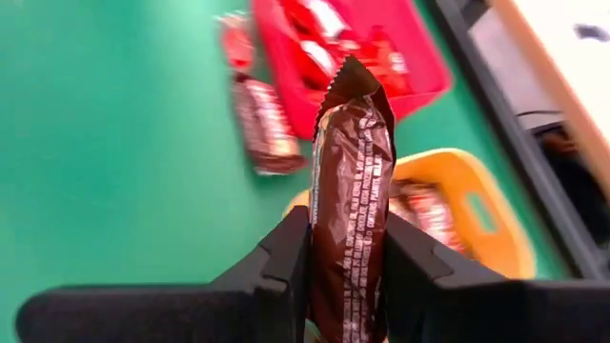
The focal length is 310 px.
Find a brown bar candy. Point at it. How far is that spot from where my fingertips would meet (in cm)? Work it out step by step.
Where the fingertips would meet: at (333, 224), depth ≈ 10.9 cm
Brown bar candy: at (355, 151), depth ≈ 7.7 cm
Ahead = object depth - fingertip depth = 7.7 - 10.9 = -3.2 cm
Right of the fingertips ≈ 0.2 cm
Down from the fingertips ≈ -2.4 cm
Distance = √(ahead² + right² + down²) = √((-3.2)² + 0.2² + (-2.4)²) = 4.0 cm
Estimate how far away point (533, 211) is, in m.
0.30
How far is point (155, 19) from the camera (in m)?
0.28
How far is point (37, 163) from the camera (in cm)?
21.1
